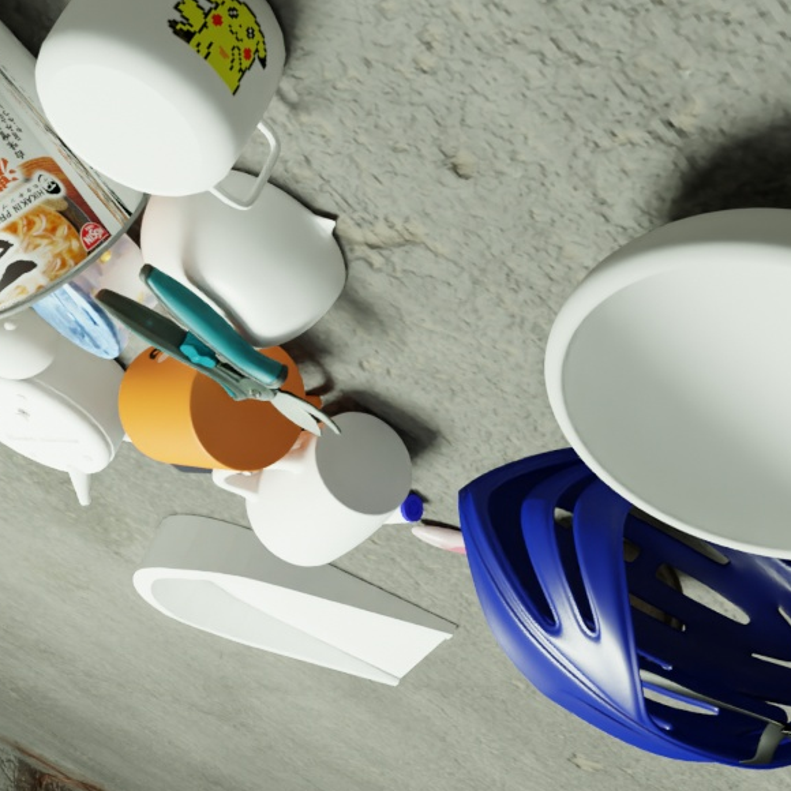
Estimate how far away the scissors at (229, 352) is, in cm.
65.9
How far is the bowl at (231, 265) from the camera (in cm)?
66.2
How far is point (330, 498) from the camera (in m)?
0.74
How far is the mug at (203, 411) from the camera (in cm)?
75.8
